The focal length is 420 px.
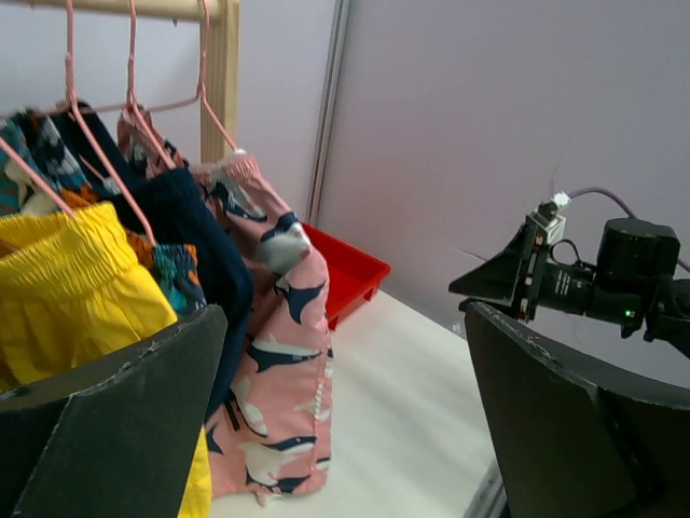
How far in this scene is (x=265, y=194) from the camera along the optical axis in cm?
42.7

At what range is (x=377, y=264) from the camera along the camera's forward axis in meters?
1.002

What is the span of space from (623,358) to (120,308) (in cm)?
88.8

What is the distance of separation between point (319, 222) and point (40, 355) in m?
0.931

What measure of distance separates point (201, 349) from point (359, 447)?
0.604 meters

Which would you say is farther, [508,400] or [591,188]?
[591,188]

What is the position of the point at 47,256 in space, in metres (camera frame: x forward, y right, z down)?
(0.260, -0.189, -0.001)

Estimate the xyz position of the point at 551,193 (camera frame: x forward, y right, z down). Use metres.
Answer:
(0.806, 0.389, -0.124)

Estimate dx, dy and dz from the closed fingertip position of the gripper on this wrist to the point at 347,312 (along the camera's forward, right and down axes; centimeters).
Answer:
(76.5, -0.2, 9.9)

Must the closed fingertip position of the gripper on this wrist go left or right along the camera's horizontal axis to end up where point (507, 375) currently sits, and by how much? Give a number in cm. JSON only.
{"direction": "right", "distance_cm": 4.4}

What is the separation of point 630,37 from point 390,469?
0.777 metres

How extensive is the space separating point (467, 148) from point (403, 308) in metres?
0.387

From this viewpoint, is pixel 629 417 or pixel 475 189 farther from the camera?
pixel 475 189

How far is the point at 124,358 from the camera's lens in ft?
0.306

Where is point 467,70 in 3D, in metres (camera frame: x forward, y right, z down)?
(0.834, 0.235, -0.373)

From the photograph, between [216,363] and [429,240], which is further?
[429,240]

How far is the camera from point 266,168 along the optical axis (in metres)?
0.995

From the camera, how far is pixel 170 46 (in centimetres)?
69.0

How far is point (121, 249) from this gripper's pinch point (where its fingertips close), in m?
0.195

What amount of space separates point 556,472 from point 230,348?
0.339 meters

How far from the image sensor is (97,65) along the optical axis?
2.029ft

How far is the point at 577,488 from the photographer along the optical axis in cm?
7.8

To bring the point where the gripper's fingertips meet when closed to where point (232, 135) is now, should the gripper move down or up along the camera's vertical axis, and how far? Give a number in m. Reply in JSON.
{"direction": "up", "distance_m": 0.163}

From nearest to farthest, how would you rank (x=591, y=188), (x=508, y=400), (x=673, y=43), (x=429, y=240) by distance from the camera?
(x=508, y=400)
(x=673, y=43)
(x=591, y=188)
(x=429, y=240)

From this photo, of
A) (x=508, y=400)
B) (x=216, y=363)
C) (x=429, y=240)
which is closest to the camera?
(x=508, y=400)

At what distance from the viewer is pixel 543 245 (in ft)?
1.562

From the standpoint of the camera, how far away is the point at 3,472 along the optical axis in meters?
0.057
